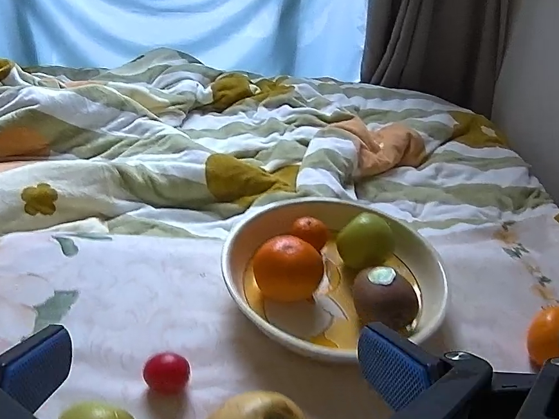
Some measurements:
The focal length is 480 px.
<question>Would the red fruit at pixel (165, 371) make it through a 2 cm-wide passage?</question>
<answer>Nope.</answer>
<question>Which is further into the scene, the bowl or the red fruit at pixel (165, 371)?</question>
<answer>The bowl.</answer>
